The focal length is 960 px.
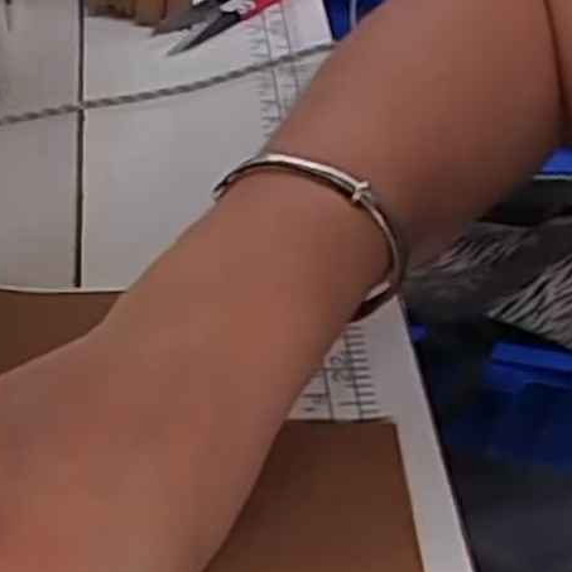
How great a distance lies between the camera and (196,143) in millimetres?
384

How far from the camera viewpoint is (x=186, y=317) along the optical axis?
0.248 meters

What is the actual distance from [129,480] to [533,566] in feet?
0.922

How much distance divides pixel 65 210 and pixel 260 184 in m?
0.100

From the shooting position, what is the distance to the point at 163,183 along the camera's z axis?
36.7 centimetres

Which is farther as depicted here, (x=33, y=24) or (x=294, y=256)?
(x=33, y=24)

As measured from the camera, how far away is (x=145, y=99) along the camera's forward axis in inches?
15.42

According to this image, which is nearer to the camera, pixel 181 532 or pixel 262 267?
pixel 181 532

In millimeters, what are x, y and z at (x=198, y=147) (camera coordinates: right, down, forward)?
(-35, -56, 383)

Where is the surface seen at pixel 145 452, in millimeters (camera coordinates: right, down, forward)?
(-33, 39, 227)

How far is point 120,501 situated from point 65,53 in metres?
0.239

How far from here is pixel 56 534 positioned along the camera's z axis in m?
0.210

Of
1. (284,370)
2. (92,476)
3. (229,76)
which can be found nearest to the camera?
(92,476)

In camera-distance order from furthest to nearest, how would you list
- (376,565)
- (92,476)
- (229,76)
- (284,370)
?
(229,76)
(376,565)
(284,370)
(92,476)

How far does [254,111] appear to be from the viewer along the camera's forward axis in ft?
1.304

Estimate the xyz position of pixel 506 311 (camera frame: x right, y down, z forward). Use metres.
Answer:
(0.175, 0.018, 0.818)

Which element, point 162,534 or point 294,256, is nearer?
point 162,534

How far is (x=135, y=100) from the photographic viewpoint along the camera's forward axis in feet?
1.283

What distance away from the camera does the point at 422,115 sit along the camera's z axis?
0.306m

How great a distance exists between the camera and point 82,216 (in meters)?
0.351

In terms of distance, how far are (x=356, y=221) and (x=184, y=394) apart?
7.9 cm

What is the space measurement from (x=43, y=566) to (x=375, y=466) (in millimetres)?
126
